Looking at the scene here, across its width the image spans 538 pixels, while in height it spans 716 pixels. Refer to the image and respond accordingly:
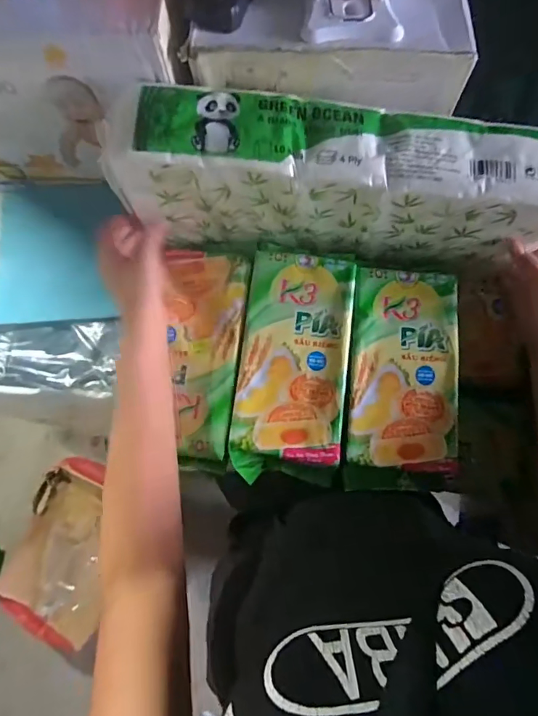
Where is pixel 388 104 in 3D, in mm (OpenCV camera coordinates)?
(115, -243, 396)

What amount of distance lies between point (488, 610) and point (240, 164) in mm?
343

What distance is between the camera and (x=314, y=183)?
0.368 metres

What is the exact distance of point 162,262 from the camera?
0.419 metres

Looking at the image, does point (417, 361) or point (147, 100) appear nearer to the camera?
point (147, 100)

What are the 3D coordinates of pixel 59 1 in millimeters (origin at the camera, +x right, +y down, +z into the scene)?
(-184, -315, 364)

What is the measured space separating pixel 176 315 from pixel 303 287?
13.6 centimetres

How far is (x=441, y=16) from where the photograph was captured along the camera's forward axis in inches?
14.53

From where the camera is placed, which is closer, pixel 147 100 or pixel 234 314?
pixel 147 100

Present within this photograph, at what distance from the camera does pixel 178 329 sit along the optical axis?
1.475 ft

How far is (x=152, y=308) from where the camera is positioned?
414 millimetres

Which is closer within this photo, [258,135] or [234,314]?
[258,135]

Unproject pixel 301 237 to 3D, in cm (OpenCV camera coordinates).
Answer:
(3.6, -13.2, 46.4)

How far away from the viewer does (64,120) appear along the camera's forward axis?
42.9 cm

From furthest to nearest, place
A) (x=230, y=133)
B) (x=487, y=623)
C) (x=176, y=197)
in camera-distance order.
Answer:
1. (x=176, y=197)
2. (x=230, y=133)
3. (x=487, y=623)

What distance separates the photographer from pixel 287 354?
0.442 metres

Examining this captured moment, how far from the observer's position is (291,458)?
428 millimetres

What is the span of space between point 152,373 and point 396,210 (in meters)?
0.273

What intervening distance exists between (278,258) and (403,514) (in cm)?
29.1

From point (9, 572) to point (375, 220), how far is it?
1.213 metres

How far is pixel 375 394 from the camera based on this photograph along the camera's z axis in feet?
1.453

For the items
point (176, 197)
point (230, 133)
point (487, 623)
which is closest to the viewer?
point (487, 623)

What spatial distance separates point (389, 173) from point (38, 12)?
338 millimetres
